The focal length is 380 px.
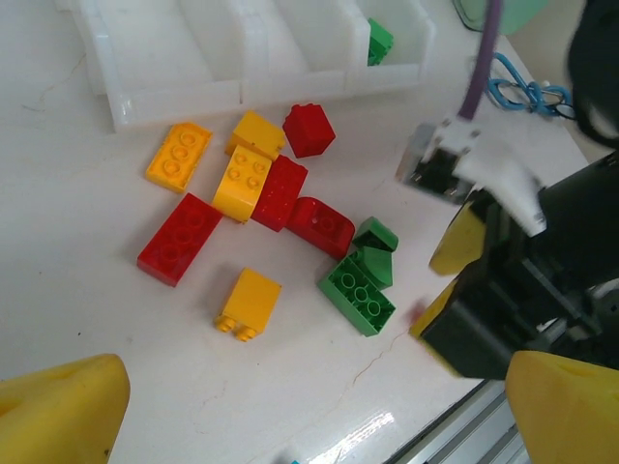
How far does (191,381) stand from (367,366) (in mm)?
145

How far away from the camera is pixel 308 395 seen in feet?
0.96

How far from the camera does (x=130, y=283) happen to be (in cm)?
26.8

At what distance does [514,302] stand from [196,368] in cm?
20.6

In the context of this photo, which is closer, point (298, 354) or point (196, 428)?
point (196, 428)

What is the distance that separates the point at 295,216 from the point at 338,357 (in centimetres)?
12.3

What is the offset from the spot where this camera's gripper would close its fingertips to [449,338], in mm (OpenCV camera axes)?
(72, 22, 105)

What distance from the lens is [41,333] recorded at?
0.23 meters

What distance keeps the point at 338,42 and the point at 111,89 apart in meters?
0.23

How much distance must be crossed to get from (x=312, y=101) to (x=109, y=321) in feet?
0.88

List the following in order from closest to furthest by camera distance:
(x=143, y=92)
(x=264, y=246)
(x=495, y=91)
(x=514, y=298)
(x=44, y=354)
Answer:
(x=514, y=298)
(x=44, y=354)
(x=143, y=92)
(x=264, y=246)
(x=495, y=91)

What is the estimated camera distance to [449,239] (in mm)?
279

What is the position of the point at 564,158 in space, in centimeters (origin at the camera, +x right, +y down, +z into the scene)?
(41.4, -12.0, 61.3)

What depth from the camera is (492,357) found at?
0.19 m

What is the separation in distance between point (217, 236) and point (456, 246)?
186 millimetres

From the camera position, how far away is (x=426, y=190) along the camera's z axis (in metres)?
0.20

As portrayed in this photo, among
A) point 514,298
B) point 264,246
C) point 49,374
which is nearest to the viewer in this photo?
point 49,374

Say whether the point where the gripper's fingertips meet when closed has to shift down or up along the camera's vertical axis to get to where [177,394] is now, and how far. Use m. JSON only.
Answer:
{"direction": "down", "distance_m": 0.075}

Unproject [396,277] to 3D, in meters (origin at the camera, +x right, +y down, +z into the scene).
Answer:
(0.084, 0.045, 0.370)

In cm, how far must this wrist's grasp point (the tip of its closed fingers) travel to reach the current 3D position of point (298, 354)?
21.6

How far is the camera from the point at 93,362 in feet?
0.28

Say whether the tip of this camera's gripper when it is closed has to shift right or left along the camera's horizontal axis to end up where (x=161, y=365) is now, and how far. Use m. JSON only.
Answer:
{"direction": "left", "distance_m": 0.103}

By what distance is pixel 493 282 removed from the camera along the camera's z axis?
178 mm

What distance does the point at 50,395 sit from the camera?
70 mm

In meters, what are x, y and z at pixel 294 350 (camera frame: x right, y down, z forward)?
(-0.012, 0.094, 0.301)

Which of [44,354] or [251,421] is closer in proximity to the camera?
[44,354]

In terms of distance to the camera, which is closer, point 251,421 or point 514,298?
point 514,298
